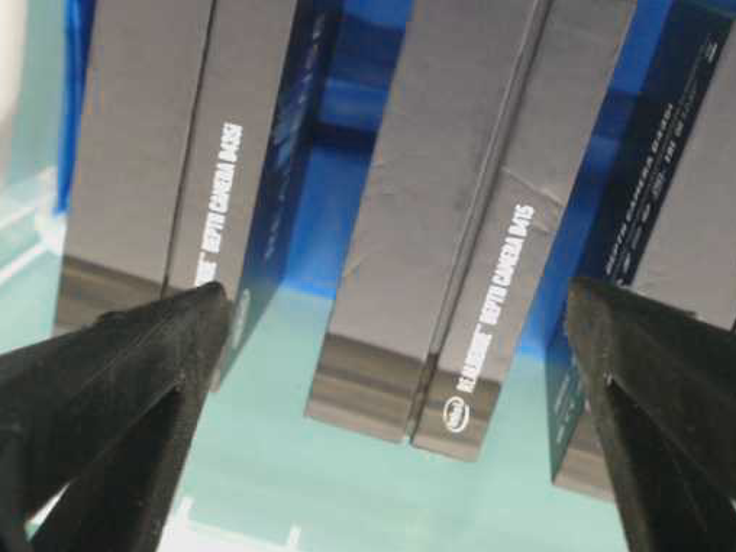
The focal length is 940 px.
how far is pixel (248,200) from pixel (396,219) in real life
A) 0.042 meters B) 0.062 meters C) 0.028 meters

A) 0.042 meters

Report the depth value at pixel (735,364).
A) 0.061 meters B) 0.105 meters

B) 0.105 meters

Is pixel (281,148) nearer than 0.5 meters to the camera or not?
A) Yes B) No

A) Yes

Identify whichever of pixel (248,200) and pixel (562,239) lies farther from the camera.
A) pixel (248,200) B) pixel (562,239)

B) pixel (562,239)

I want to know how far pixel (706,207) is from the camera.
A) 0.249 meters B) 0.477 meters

A) 0.249 meters

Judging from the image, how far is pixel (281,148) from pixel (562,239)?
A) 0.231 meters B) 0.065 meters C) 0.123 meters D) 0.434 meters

C) 0.123 meters

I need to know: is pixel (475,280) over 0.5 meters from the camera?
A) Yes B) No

B) No

